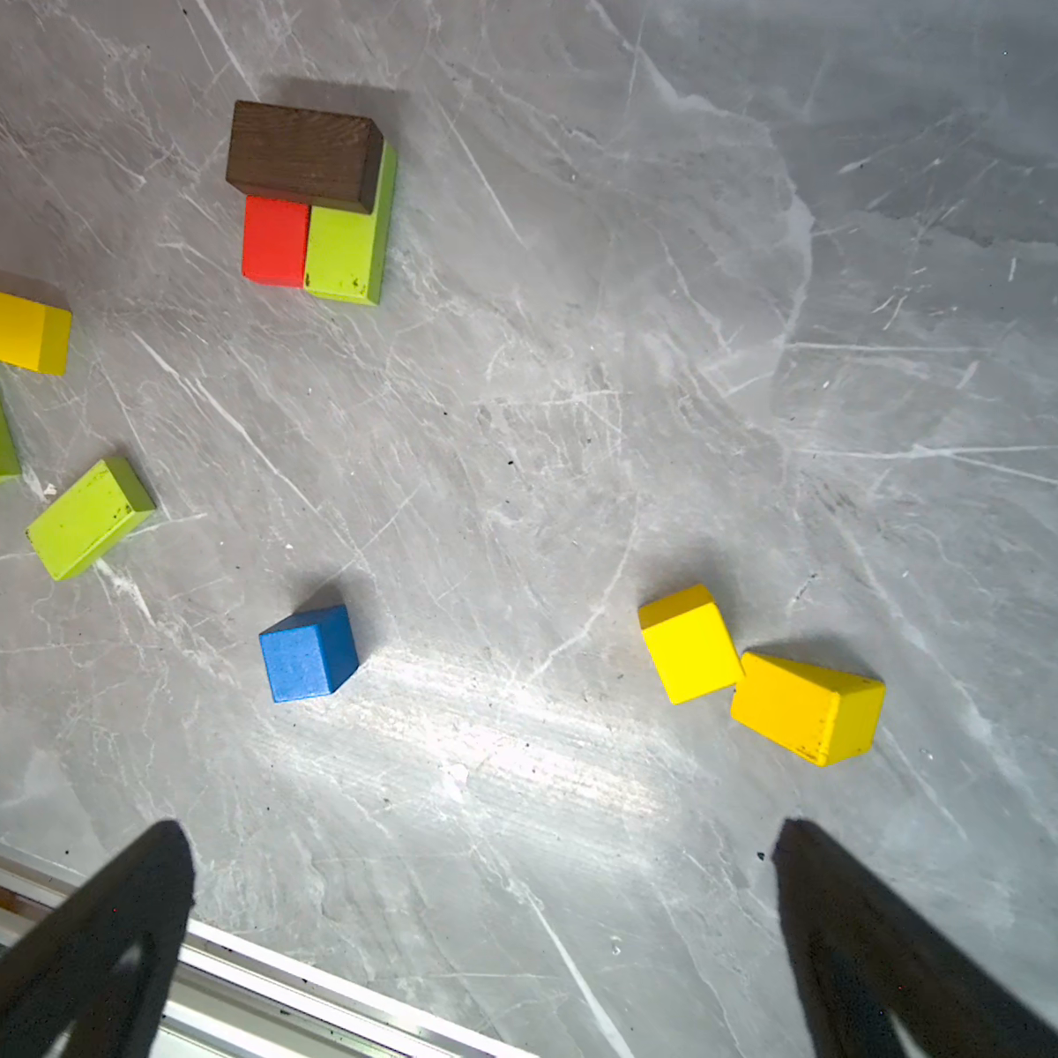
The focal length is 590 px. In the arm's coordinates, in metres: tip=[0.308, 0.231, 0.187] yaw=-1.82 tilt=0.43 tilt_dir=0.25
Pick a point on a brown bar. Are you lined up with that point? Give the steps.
Brown bar: pixel (304, 155)
Where the gripper would land: (560, 598)
Gap right in the picture ~ -0.099 m
Gap up in the picture ~ 0.169 m
Picture right, in the arm's axes = (cos(yaw), sin(yaw)) = (cos(-1.82), sin(-1.82)) = (-0.247, -0.969)
Picture up, in the arm's axes = (-sin(yaw), cos(yaw)) = (0.969, -0.247)
Move = gap right * picture right + gap up * picture up = -0.099 * (-0.247, -0.969) + 0.169 * (0.969, -0.247) = (0.188, 0.054) m
Target = tip + move = (0.308, 0.231) + (0.188, 0.054) = (0.496, 0.285) m
Length of the move = sqrt(0.188**2 + 0.054**2) = 0.196 m
Lined up (within 0.02 m)? 0.196 >= 0.02, so no
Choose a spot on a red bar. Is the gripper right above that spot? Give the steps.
Red bar: pixel (278, 239)
Where the gripper would land: (560, 598)
Gap right in the picture ~ -0.121 m
Gap up in the picture ~ 0.146 m
Picture right, in the arm's axes = (cos(yaw), sin(yaw)) = (cos(-1.82), sin(-1.82)) = (-0.247, -0.969)
Picture up, in the arm's axes = (-sin(yaw), cos(yaw)) = (0.969, -0.247)
Move = gap right * picture right + gap up * picture up = -0.121 * (-0.247, -0.969) + 0.146 * (0.969, -0.247) = (0.171, 0.081) m
Target = tip + move = (0.308, 0.231) + (0.171, 0.081) = (0.479, 0.312) m
Length of the move = sqrt(0.171**2 + 0.081**2) = 0.189 m
Lined up (within 0.02 m)? 0.189 >= 0.02, so no
